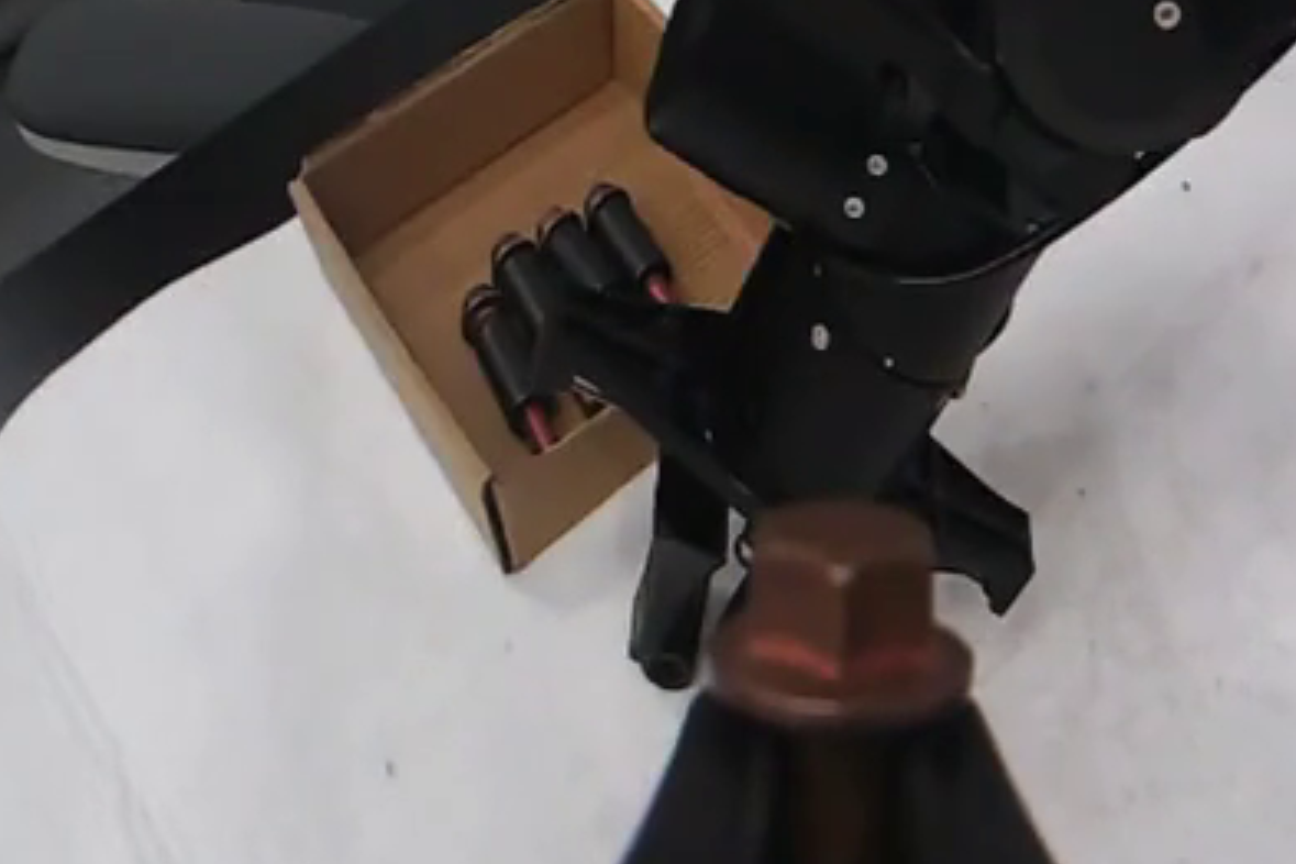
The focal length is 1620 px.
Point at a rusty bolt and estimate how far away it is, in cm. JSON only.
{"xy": [839, 641], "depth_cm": 9.9}
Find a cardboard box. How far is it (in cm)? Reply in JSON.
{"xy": [532, 120], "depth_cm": 57.9}
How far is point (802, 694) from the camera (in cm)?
9.9
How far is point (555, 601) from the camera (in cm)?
47.3
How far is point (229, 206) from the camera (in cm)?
58.6
